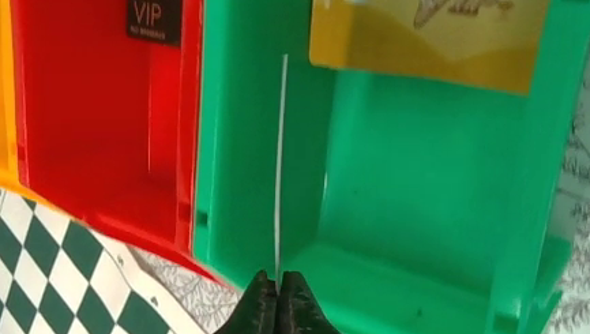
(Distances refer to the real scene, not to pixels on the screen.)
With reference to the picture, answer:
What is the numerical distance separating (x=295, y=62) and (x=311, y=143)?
40mm

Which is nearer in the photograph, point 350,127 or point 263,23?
point 263,23

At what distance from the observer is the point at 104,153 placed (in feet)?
1.045

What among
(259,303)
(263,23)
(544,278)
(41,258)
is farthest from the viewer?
(41,258)

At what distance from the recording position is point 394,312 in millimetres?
233

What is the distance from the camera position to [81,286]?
415 mm

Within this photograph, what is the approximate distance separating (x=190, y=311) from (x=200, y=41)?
20.1cm

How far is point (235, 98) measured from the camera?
8.30 inches

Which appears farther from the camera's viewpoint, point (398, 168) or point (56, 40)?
point (56, 40)

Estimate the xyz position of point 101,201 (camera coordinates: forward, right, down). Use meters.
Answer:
(0.320, -0.106, 0.019)

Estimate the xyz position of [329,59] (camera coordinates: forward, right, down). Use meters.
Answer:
(0.235, 0.013, -0.042)

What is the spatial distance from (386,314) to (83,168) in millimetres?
177

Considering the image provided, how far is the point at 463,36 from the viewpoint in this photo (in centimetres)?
20.3

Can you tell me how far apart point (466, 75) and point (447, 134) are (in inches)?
1.64

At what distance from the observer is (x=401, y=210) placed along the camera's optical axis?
259 mm

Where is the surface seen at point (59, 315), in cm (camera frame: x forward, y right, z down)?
(44.1, -18.1, 11.4)

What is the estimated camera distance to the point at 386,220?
26.3 centimetres

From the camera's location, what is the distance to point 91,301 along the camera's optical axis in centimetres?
41.1

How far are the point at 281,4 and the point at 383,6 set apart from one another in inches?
1.47

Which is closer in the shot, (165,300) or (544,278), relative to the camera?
(544,278)

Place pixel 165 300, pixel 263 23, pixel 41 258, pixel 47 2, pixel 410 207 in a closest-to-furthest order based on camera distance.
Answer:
pixel 263 23 < pixel 410 207 < pixel 47 2 < pixel 165 300 < pixel 41 258

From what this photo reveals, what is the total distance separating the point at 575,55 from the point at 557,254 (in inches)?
3.52

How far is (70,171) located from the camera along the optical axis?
30.5cm
